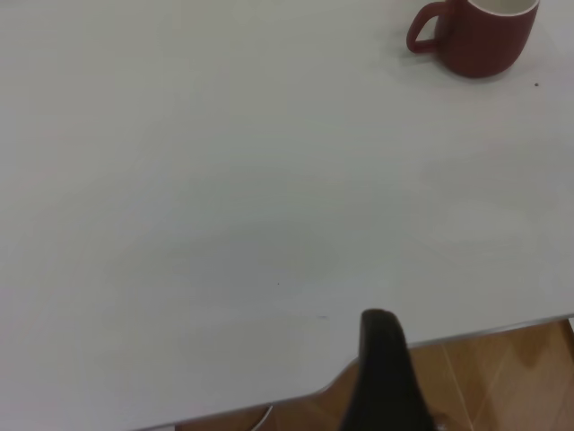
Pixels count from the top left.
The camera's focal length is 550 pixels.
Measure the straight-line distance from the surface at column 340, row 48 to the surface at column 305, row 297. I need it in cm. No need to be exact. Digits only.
29
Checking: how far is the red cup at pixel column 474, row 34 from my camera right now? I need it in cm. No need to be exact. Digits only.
54
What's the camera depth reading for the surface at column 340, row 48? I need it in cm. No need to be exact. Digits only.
61
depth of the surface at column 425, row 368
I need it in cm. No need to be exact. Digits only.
140
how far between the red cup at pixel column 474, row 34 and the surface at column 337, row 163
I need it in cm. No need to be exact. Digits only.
18
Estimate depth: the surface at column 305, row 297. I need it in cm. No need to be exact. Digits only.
49
